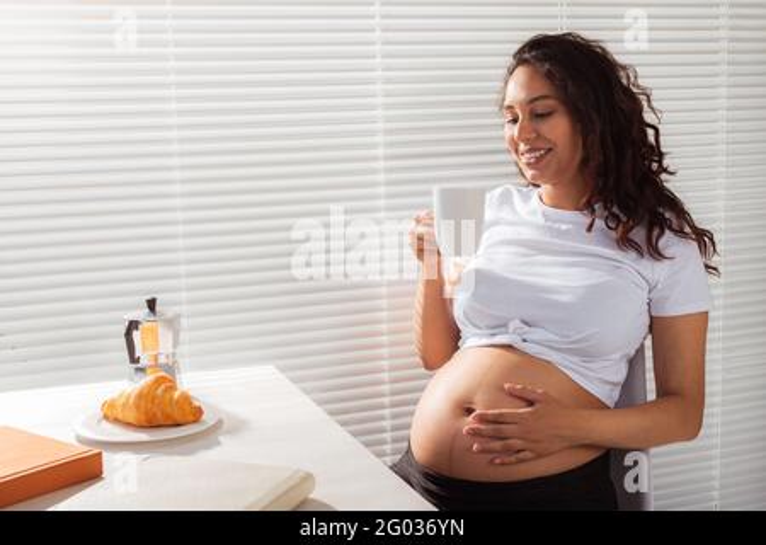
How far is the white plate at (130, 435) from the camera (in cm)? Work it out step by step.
Edges: (74, 429), (221, 420)
Physical size ≈ 21.7 cm
Apparent size = √((221 - 74)² + (429 - 420)²) = 147 px
Focal length ≈ 890 px
Depth = focal length · physical size / apparent size = 890 · 21.7 / 147 = 131.4 cm
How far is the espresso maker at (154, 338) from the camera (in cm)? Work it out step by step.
Edges: (145, 298), (145, 376)
Physical size ≈ 13.8 cm
Apparent size = 376 - 298 = 78 px
Depth = focal length · physical size / apparent size = 890 · 13.8 / 78 = 157.5 cm
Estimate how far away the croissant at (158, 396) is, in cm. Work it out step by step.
Edges: (100, 410), (202, 405)
Physical size ≈ 15.3 cm
Apparent size = √((202 - 100)² + (410 - 405)²) = 102 px
Depth = focal length · physical size / apparent size = 890 · 15.3 / 102 = 133.5 cm
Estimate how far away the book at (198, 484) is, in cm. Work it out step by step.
Edges: (74, 495), (311, 495)
Physical size ≈ 27.8 cm
Apparent size = 311 - 74 = 237 px
Depth = focal length · physical size / apparent size = 890 · 27.8 / 237 = 104.4 cm
